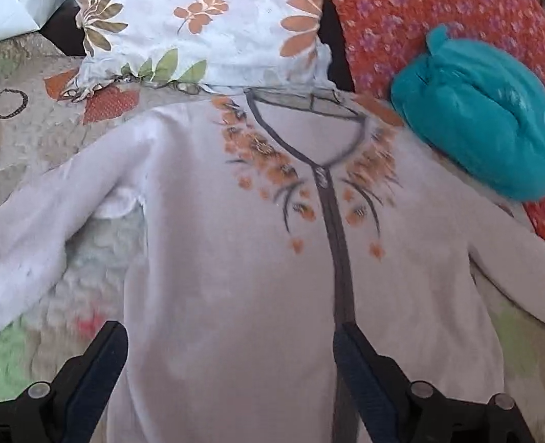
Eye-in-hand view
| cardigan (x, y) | (x=235, y=255) |
